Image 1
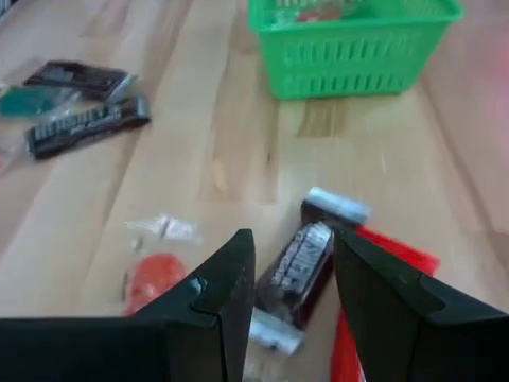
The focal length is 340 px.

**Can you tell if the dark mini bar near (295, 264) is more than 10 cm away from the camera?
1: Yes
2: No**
1

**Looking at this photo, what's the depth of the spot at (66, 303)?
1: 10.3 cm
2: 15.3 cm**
2

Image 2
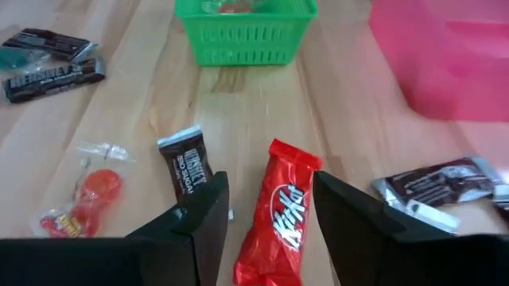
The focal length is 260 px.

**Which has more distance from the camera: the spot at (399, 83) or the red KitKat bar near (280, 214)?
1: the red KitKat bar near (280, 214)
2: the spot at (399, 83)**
2

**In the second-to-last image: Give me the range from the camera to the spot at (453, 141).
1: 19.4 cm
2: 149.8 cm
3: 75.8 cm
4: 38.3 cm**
1

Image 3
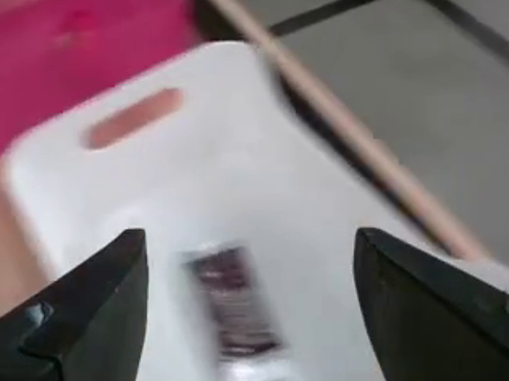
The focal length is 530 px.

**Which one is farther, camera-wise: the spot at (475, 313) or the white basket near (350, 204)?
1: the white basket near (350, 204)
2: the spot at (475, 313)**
1

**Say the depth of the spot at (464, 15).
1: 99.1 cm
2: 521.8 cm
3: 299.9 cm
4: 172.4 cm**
4

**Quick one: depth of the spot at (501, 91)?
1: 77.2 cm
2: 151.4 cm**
2

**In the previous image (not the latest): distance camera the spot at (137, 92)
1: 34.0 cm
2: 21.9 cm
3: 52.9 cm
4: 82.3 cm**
2

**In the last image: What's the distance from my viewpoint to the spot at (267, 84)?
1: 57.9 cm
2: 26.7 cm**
2

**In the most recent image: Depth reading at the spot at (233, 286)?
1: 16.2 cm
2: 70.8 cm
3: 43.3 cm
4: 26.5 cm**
4

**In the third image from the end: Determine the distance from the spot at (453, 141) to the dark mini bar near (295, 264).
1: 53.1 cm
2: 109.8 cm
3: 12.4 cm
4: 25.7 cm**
3

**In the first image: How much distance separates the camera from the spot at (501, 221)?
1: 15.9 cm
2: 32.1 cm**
1

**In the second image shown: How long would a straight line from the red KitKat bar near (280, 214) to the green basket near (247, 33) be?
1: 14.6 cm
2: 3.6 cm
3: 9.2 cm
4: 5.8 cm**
1

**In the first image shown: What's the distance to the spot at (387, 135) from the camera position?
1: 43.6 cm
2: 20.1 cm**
2

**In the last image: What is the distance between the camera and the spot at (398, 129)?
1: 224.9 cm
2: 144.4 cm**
2

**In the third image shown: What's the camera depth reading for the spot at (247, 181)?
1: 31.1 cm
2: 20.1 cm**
1

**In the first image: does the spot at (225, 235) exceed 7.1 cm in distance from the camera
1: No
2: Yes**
2

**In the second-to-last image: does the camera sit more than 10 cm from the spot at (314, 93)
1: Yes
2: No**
1

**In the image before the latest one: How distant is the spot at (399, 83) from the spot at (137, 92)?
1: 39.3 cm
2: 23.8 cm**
2

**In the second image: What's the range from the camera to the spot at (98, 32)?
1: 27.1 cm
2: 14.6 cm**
1

